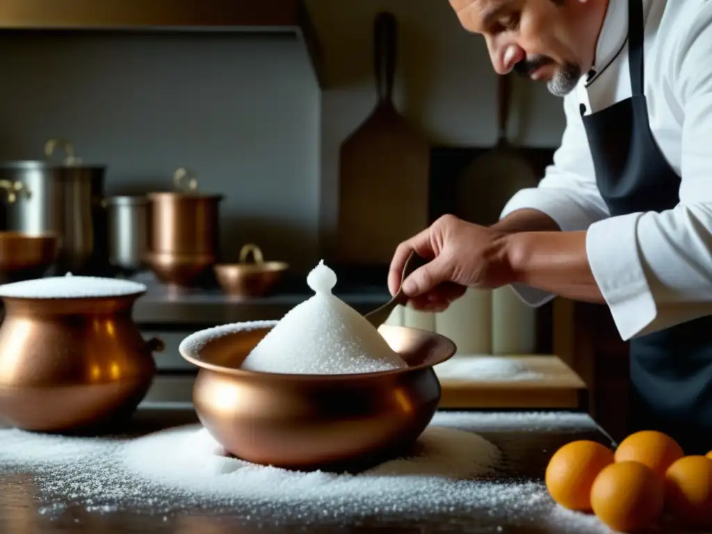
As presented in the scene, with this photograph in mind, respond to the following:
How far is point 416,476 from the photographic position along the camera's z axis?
0.86m

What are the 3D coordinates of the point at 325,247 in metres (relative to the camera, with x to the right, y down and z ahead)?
(-0.09, -0.06, 2.65)

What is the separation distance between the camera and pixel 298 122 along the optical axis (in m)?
2.66

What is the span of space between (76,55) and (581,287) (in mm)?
2123

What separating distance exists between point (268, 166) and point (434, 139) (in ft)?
1.74

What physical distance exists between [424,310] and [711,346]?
44 cm

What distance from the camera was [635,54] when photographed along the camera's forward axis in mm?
1200

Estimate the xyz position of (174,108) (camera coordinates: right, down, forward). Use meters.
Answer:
(-0.57, -0.50, 2.67)

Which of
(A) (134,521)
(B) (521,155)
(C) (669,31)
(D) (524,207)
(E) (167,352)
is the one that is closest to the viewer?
(A) (134,521)

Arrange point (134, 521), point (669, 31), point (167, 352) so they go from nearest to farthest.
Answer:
point (134, 521), point (669, 31), point (167, 352)

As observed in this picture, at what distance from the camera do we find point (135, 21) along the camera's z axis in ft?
6.98

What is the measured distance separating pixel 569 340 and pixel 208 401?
183 cm

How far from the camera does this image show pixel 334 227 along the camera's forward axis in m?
2.64

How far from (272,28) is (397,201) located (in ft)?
2.30

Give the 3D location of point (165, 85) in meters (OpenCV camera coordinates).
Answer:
(-0.60, -0.57, 2.66)

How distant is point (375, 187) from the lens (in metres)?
2.62

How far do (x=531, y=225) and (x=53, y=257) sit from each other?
1.36 meters

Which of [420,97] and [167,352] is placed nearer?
[167,352]

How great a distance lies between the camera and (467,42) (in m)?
2.59

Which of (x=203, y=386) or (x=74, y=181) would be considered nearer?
(x=203, y=386)

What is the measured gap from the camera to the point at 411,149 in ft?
8.55

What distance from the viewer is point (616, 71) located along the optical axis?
49.7 inches

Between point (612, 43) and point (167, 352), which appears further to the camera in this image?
point (167, 352)
